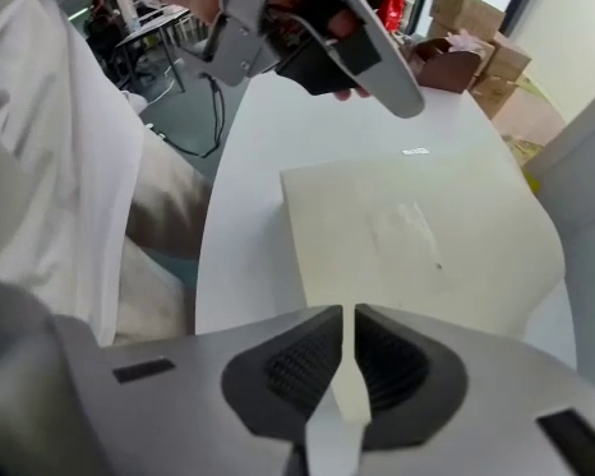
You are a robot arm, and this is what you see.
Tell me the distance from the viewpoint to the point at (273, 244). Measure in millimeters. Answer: 245 millimeters
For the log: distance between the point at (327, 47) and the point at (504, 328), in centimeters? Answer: 36.5 centimeters
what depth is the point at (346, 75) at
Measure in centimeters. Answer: 11.6 centimeters
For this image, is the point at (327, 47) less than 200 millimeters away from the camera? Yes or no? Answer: Yes
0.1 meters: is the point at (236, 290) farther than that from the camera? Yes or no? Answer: Yes
